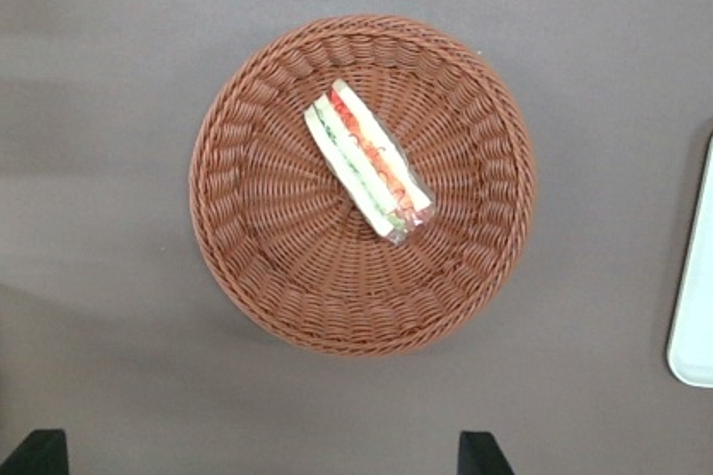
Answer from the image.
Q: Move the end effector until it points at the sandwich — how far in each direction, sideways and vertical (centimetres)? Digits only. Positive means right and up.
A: (5.1, 4.5)
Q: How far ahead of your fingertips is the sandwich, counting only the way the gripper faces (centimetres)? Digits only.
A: 36.8
